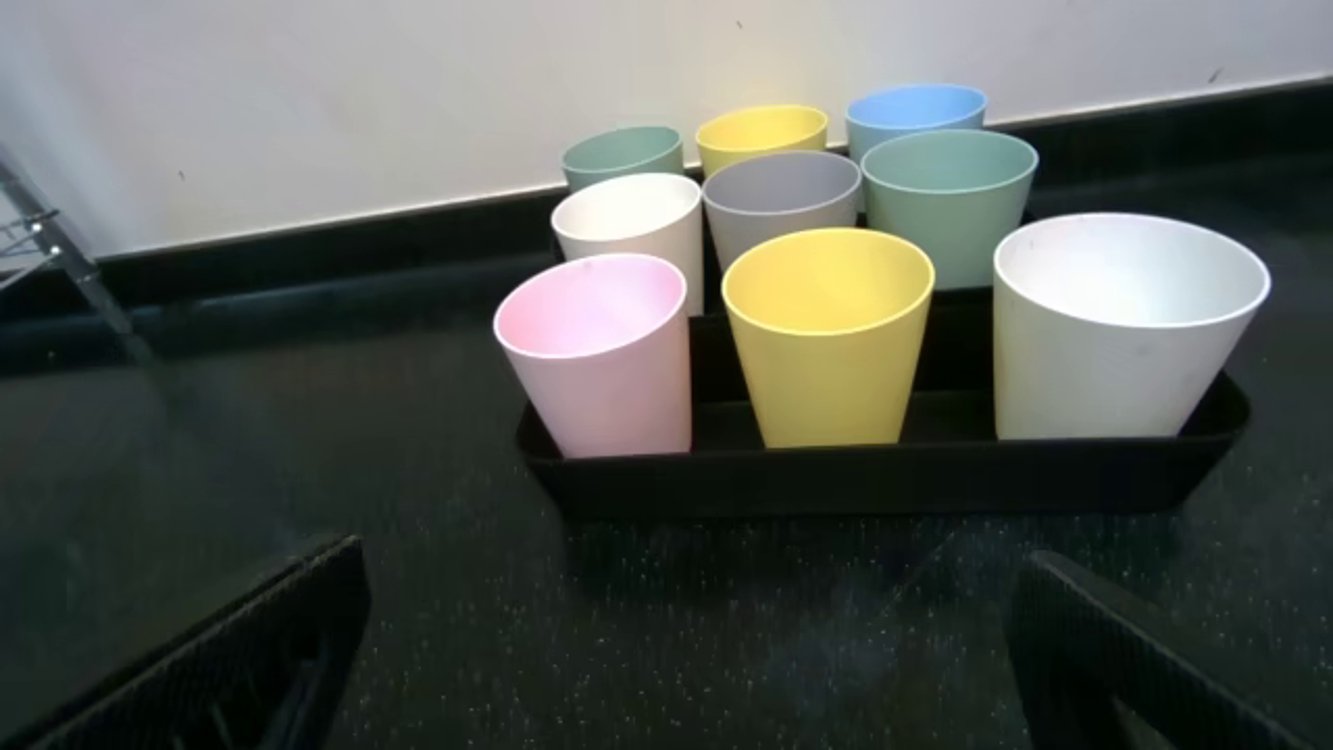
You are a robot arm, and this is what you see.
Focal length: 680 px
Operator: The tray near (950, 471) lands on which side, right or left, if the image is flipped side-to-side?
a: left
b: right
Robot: a: left
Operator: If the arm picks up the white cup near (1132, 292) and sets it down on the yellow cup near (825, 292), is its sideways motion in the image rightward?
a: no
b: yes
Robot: a: no
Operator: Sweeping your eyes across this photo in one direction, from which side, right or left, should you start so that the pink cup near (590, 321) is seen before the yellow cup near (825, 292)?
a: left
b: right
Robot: a: left
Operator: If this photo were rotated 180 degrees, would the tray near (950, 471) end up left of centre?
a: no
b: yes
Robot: b: yes
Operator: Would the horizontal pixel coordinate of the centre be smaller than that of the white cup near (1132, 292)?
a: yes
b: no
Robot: a: yes
